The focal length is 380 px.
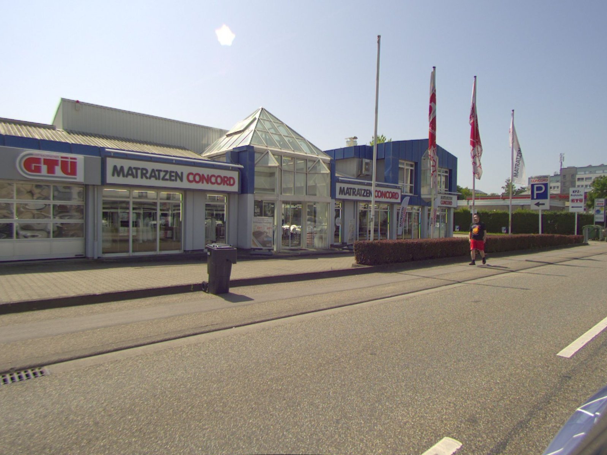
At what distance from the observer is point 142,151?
52.2 feet

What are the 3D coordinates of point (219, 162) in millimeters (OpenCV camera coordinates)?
(-3575, -2678, 15823)

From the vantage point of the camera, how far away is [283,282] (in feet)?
28.4

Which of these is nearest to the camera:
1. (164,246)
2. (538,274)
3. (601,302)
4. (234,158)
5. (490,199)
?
(601,302)

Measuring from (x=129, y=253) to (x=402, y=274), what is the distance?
9824 millimetres

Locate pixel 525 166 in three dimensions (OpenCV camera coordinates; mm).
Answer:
(11402, -3040, 19881)

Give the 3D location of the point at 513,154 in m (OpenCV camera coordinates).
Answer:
(10.74, -3.60, 19.81)

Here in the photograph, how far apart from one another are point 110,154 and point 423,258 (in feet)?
37.8

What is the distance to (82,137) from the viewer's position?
1550cm

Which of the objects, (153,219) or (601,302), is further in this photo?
(153,219)

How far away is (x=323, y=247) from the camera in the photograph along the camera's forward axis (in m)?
19.0

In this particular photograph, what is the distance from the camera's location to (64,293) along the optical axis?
680cm

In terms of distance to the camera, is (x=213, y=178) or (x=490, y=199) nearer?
(x=213, y=178)

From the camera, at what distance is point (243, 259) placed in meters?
14.5

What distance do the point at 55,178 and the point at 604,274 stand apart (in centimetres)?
1723

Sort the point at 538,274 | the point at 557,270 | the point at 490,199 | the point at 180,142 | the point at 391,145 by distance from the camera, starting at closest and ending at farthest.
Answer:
the point at 538,274 < the point at 557,270 < the point at 180,142 < the point at 391,145 < the point at 490,199

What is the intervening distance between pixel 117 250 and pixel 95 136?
19.4 ft

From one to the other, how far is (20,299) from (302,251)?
1179 centimetres

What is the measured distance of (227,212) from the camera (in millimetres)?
16696

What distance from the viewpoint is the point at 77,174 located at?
11.9 m

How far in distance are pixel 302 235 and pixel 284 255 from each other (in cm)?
370

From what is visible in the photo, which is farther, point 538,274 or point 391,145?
point 391,145

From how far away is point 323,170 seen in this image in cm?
1898
